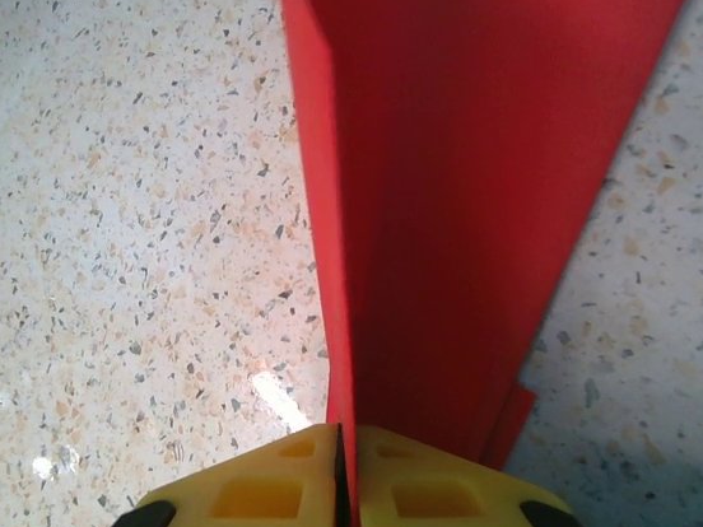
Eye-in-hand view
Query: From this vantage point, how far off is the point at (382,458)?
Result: 7.5 centimeters
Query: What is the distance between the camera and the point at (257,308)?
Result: 11.7 centimeters
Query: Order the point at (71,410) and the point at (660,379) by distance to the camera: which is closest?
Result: The point at (660,379)
